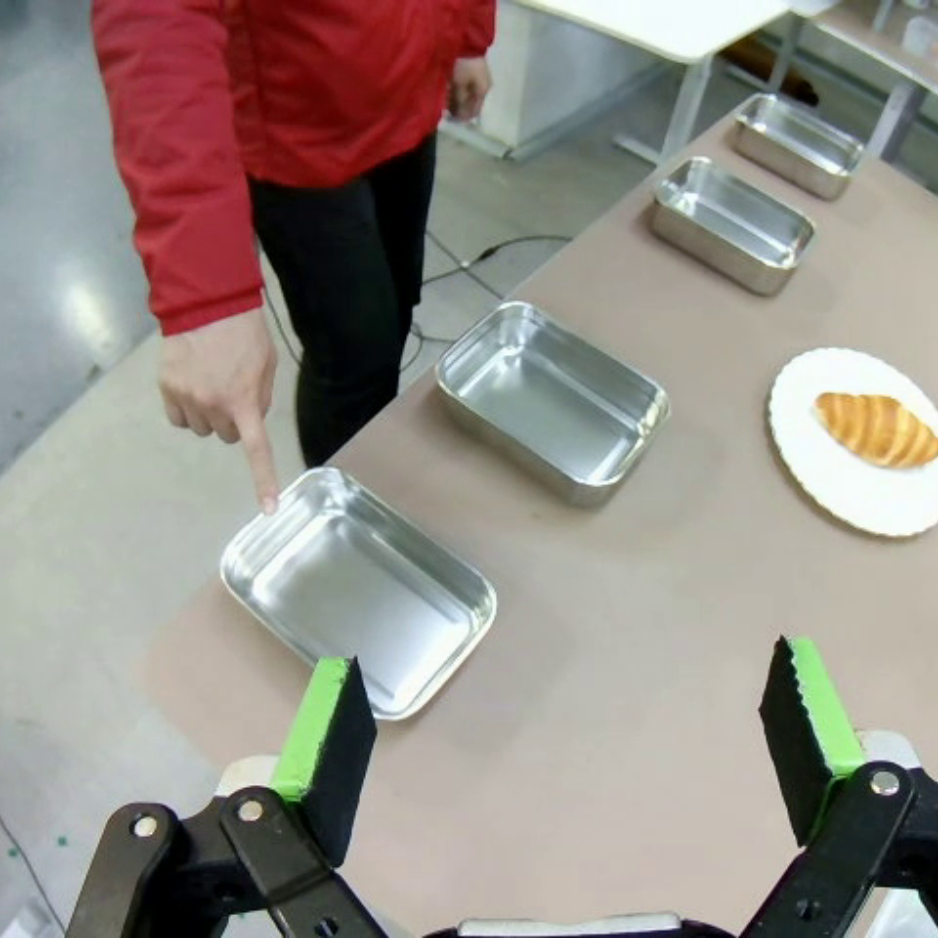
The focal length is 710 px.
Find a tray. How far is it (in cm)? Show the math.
Position in the image: (341, 575)
Endpoints: (303, 655), (410, 523)
Apparent size = √((410 − 303)² + (655 − 523)²) = 170 px
Actual size ≈ 12.8 cm
Depth = focal length × actual size ÷ apparent size = 710 × 12.8 ÷ 170 = 53.5 cm
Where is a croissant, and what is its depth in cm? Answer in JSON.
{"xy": [870, 425], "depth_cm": 63.8}
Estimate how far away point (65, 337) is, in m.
1.731
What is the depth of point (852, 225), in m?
0.860
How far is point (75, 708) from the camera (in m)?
1.262
